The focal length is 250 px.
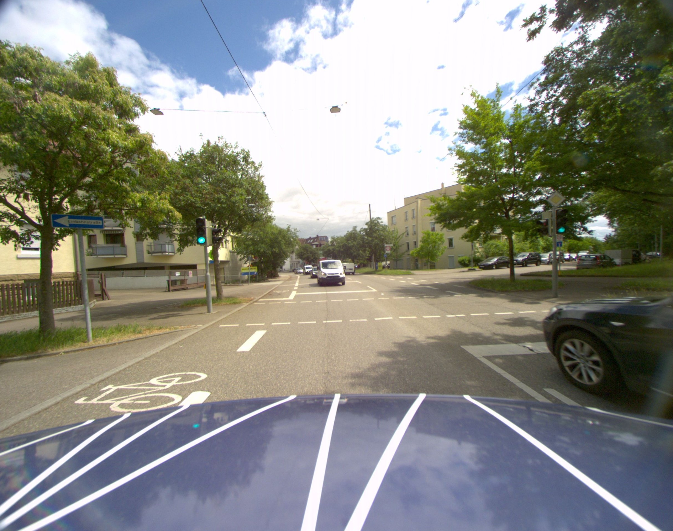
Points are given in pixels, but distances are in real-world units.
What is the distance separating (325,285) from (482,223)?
1217cm

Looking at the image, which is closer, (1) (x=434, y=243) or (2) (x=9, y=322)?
(2) (x=9, y=322)

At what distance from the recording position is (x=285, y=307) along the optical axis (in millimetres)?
10279

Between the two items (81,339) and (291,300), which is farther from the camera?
(291,300)

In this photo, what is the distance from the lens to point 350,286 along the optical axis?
61.9ft

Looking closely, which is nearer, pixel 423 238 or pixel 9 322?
pixel 9 322

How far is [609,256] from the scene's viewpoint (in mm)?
23451

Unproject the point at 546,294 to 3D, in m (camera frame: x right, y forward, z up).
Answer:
(9.40, 11.14, -1.31)

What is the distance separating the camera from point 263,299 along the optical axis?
43.9ft

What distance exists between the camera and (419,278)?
80.4ft

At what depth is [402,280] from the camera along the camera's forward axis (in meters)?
23.4

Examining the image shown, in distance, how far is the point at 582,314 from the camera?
741 cm

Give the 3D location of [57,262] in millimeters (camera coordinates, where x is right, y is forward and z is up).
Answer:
(-13929, 12704, 142)

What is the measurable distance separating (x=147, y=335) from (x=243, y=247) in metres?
26.3

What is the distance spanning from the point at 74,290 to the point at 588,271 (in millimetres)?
31373

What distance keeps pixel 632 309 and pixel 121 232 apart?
13329 millimetres

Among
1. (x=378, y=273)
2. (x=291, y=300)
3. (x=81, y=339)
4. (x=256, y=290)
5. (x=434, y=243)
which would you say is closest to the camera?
(x=81, y=339)

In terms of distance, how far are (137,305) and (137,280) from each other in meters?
10.9

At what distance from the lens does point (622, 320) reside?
6346 mm

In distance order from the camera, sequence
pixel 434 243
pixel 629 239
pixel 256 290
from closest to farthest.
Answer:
pixel 256 290 < pixel 434 243 < pixel 629 239

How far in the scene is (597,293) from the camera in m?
10.3

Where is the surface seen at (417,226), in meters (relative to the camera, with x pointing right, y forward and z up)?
(13.97, 42.92, 6.59)

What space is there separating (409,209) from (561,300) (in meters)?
39.2
